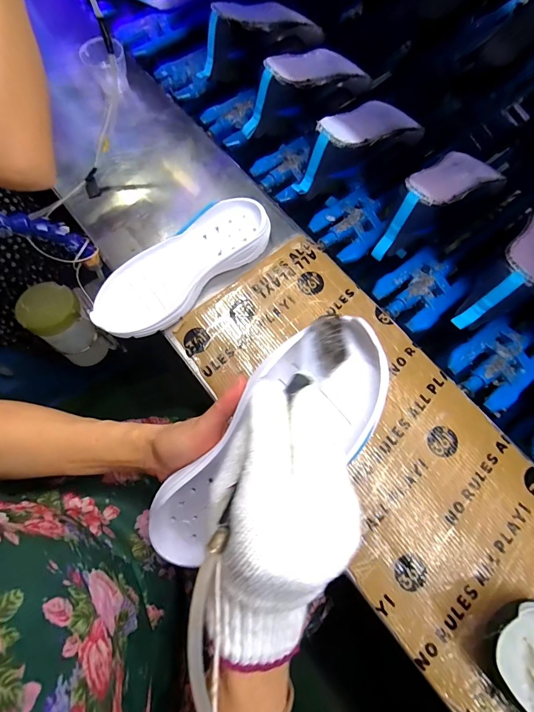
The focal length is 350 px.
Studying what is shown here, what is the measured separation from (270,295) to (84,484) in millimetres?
302

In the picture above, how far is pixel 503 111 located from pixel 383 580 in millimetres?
749

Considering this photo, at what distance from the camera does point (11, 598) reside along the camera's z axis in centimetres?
18.2

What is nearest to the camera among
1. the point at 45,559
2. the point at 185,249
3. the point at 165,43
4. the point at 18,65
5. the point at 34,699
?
the point at 34,699

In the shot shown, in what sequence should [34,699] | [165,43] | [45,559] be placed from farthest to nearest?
[165,43]
[45,559]
[34,699]

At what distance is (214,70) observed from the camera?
582 mm

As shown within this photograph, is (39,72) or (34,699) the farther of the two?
(39,72)

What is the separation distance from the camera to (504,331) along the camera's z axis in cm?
47.1

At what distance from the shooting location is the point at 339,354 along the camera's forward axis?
0.809ft

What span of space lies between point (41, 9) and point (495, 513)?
1.24m

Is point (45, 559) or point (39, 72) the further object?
point (39, 72)

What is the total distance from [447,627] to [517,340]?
352 millimetres

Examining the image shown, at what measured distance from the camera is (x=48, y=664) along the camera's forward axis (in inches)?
6.90

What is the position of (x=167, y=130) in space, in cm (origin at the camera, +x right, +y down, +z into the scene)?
(-15.5, -35.2, 54.0)

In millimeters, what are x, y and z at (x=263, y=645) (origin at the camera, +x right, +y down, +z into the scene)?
(-2, 167, 200)

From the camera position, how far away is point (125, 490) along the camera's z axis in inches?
14.40

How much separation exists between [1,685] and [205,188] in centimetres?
54.2

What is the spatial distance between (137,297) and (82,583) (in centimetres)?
30.2

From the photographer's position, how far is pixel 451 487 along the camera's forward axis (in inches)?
14.96

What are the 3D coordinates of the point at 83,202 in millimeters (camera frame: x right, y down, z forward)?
(-269, -225, 508)

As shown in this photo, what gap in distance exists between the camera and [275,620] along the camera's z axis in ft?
0.65

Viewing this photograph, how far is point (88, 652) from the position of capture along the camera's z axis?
20.2cm

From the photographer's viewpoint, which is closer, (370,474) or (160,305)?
(370,474)
